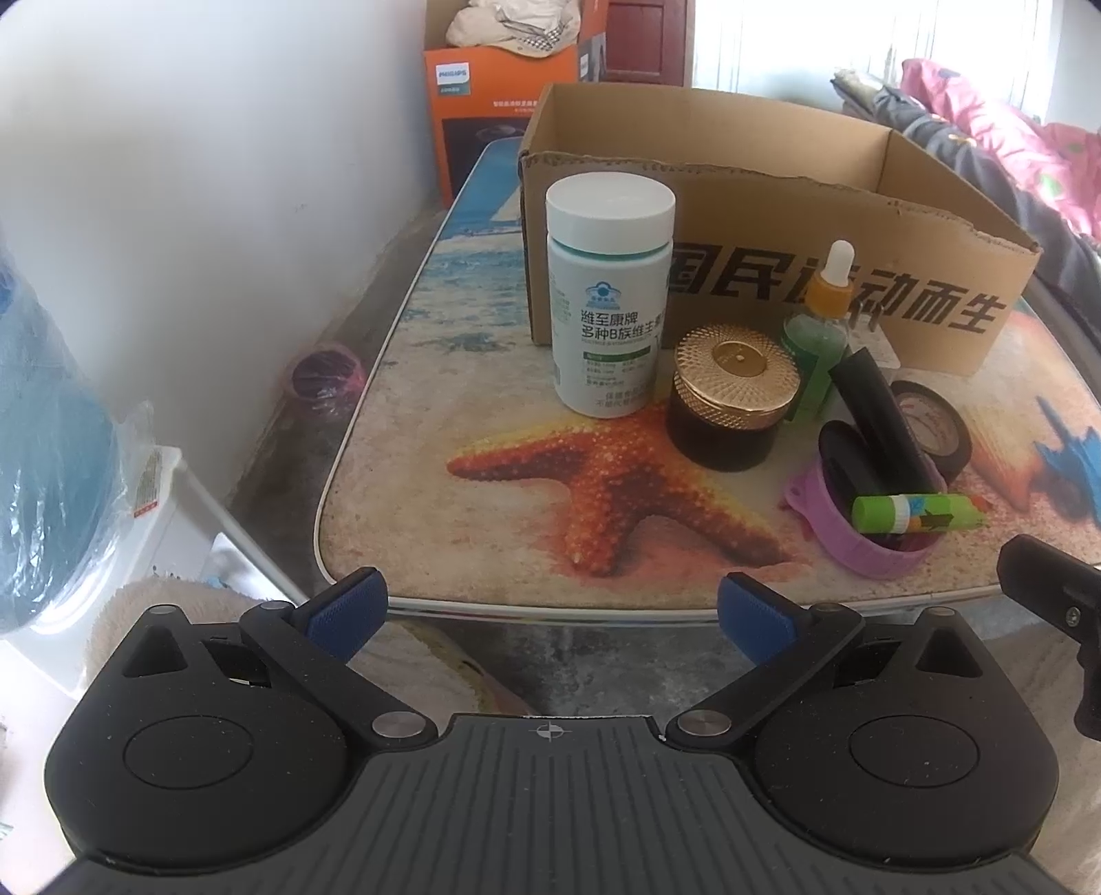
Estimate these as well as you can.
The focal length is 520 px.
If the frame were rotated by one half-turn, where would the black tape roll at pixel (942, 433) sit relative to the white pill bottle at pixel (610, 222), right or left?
Left
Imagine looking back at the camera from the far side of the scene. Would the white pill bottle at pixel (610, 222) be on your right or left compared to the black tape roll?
Right
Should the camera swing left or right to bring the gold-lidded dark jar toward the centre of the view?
Right
